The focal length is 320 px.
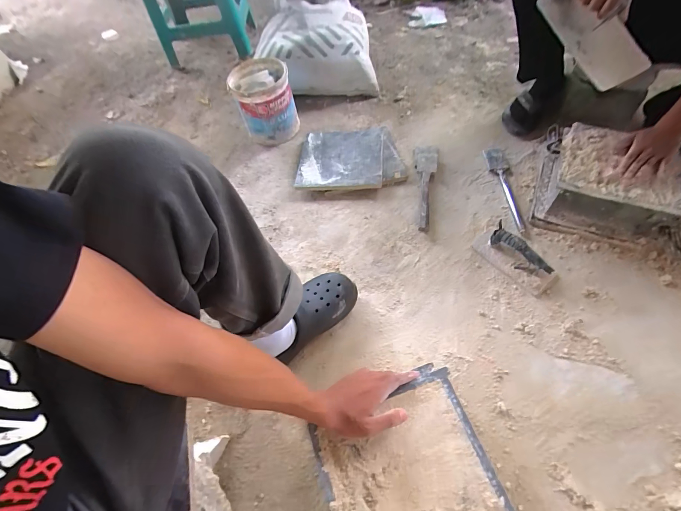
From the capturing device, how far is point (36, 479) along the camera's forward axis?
0.753 feet

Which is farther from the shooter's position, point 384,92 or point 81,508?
point 384,92

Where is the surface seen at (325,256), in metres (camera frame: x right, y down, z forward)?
(-0.038, 0.004, 0.802)

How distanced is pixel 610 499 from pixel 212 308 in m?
0.707

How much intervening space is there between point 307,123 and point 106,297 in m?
1.039

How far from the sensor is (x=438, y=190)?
0.913 m

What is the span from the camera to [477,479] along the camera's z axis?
17.14 inches

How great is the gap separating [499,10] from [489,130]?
0.994m

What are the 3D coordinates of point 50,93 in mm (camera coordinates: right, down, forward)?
(-1188, -663, 1305)

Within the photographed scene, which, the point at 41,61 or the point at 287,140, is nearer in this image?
the point at 287,140

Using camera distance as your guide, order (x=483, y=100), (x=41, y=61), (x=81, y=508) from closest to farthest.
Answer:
(x=81, y=508) → (x=483, y=100) → (x=41, y=61)

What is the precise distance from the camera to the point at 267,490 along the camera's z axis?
56.9 cm

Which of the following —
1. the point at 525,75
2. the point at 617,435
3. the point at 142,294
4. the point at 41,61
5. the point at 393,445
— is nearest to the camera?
the point at 142,294

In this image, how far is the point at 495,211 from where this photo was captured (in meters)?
0.850

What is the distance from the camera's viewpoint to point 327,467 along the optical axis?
45.7 cm

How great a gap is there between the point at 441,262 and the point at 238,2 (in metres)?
1.286

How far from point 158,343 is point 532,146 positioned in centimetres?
110.9

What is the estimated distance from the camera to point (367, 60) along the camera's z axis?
117.0cm

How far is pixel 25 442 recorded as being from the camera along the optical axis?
8.64 inches

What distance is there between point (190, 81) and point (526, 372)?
1482 mm

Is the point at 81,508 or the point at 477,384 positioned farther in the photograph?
the point at 477,384

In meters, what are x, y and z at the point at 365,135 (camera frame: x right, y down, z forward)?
(0.080, -0.383, 1.021)

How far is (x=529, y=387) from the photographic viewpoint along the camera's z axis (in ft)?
2.018
